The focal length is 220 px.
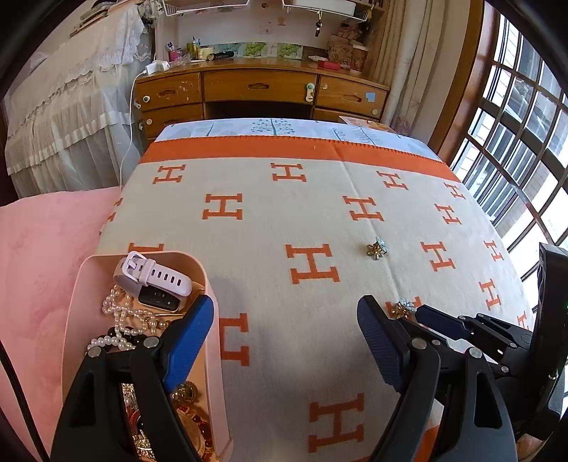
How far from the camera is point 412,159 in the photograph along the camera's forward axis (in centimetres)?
38.7

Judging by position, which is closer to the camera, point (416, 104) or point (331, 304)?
point (331, 304)

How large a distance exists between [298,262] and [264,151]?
209mm

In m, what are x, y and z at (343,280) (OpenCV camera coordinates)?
(0.058, 0.037, 0.203)

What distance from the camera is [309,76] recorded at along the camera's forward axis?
729mm

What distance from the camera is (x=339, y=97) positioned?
0.803 m

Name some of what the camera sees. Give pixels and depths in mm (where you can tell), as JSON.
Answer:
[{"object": "white smartwatch", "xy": [152, 279], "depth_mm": 129}, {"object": "pink jewelry box", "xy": [212, 356], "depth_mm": 123}, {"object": "barred window", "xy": [514, 143]}, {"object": "pink quilt", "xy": [46, 249]}]

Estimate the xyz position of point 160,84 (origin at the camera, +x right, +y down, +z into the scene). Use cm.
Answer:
(-55.0, -70.5, 67.4)

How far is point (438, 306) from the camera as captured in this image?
188 mm

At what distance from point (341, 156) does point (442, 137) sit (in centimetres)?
71.2

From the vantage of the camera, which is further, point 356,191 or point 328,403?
point 356,191

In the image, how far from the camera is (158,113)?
79.6 cm

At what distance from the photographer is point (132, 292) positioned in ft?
0.522

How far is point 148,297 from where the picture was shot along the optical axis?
16.3 cm

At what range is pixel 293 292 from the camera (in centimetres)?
19.1

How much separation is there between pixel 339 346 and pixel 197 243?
168mm

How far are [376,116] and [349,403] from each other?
1.109m

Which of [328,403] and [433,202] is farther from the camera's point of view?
[433,202]
